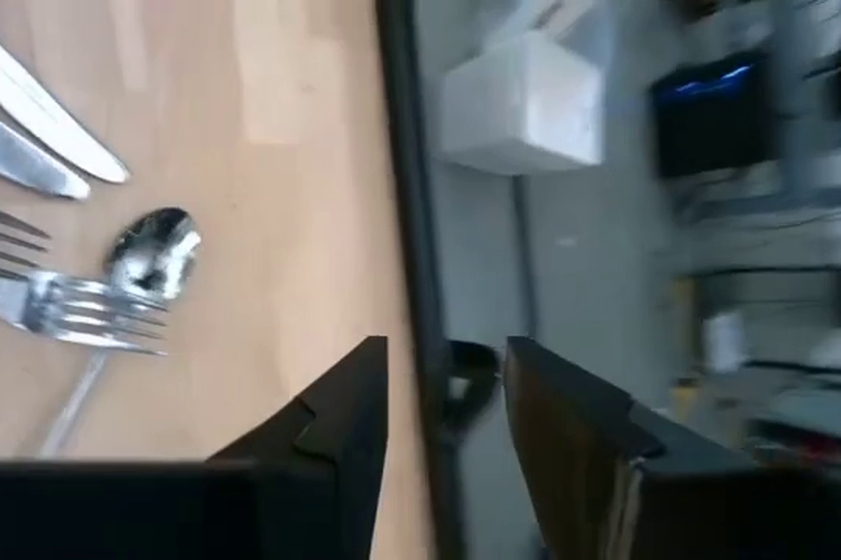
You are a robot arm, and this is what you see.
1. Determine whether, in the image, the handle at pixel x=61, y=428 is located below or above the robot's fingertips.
below
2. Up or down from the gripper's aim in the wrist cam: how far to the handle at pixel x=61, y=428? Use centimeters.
down: 8.5 centimetres
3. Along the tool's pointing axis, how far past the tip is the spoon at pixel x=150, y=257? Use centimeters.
12.7 centimetres
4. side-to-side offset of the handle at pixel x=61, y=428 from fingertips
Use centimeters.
left: 16.1 centimetres
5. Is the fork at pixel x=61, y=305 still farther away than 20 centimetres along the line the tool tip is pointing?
no
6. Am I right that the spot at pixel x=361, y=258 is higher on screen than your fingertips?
yes
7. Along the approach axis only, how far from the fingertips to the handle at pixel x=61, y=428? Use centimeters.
9.0 centimetres
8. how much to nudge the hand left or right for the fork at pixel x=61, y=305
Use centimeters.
left: 16.1 centimetres
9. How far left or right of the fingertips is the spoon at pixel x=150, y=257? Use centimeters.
left: 12.6 centimetres
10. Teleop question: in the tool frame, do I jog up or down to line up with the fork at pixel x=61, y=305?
down
